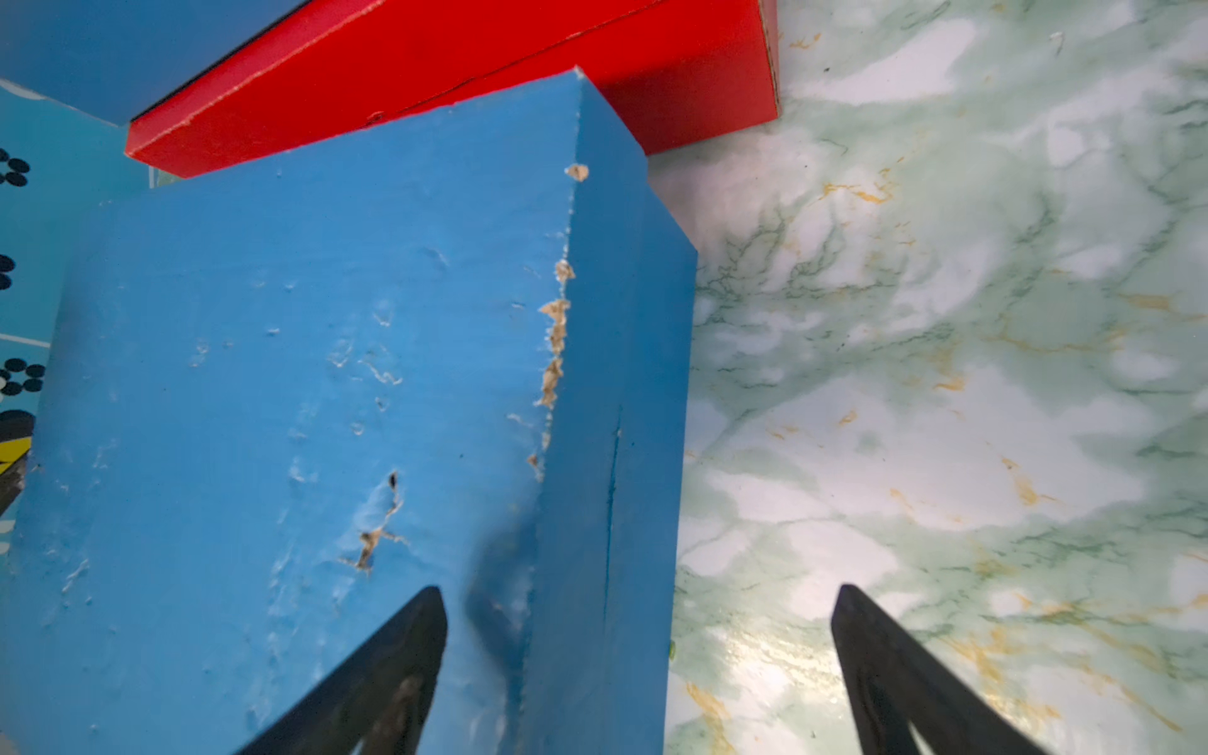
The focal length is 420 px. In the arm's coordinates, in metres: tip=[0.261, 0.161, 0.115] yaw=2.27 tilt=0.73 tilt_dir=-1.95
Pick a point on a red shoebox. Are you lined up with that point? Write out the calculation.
Red shoebox: at (358, 64)
Spot straight below the gripper: (722, 528)
Gap right in the picture ≈ -0.126 m
Gap up in the picture ≈ 0.182 m
Picture right, in the arm's axes = (cos(yaw), sin(yaw)) = (cos(2.27), sin(2.27)) = (-0.644, 0.765)
Picture up, in the arm's axes = (-sin(yaw), cos(yaw)) = (-0.765, -0.644)
Move = gap right × picture right + gap up × picture up = -0.126 × (-0.644, 0.765) + 0.182 × (-0.765, -0.644) = (-0.058, -0.214) m
New position = tip + move = (0.261, 0.161) + (-0.058, -0.214) = (0.203, -0.053) m
Distance to move = √((-0.058)² + (-0.214)²) = 0.222 m
Lined up (within 0.02 m)? 0.222 ≥ 0.02, so no
